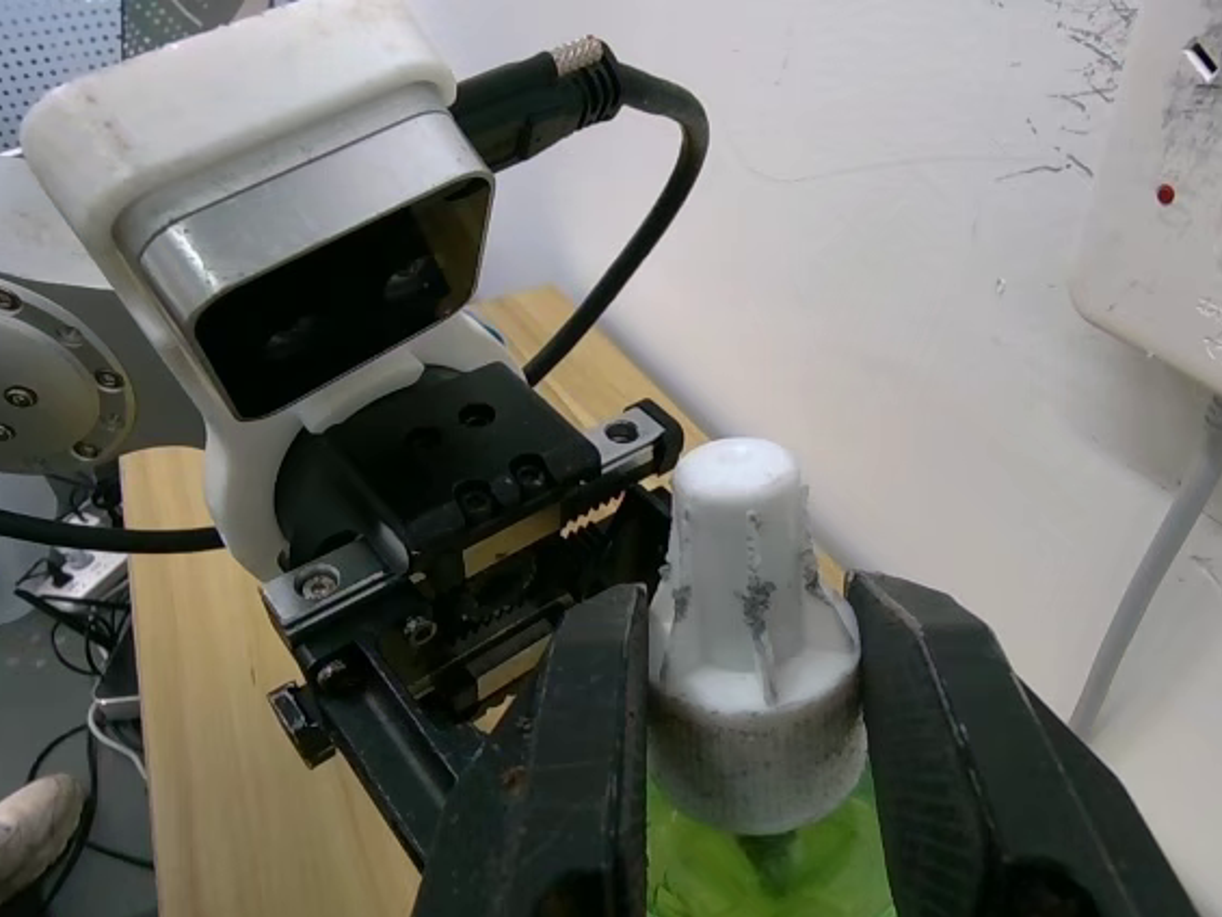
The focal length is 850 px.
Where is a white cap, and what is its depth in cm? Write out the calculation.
Position in the image: (755, 729)
Endpoints: (756, 440), (756, 833)
Apparent size = 833 - 440 = 393 px
True size ~ 4.4 cm
Depth = focal length * true size / apparent size = 850 * 4.4 / 393 = 9.5 cm
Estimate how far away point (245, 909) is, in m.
0.273
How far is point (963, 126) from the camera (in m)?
0.281
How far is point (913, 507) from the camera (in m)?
0.367
